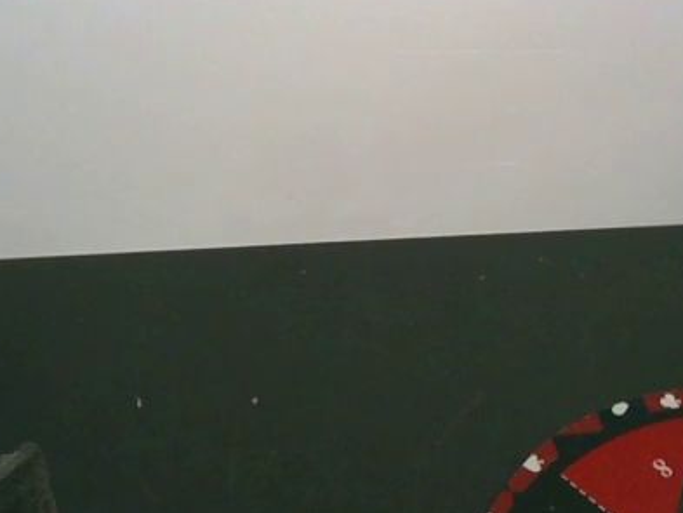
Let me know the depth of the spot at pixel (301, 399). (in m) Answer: 0.514 m
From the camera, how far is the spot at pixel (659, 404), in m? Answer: 0.512 m
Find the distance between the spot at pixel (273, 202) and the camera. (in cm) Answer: 62.6 cm
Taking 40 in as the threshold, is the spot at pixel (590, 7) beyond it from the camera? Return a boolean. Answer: false
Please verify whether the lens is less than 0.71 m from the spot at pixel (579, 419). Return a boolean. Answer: true
